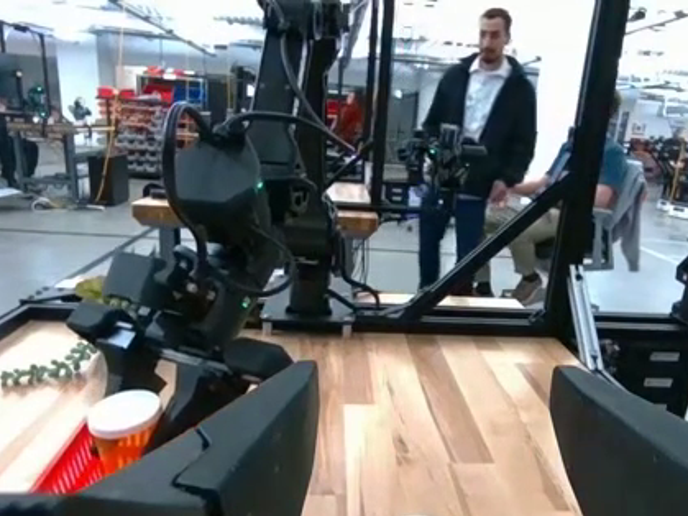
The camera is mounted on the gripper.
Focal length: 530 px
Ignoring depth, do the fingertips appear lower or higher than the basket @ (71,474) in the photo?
higher

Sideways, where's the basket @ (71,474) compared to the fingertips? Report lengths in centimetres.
left by 21.8

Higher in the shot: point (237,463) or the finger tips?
the finger tips

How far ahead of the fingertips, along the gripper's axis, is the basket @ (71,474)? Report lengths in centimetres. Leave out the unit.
18.3

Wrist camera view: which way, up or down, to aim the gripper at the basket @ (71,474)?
down

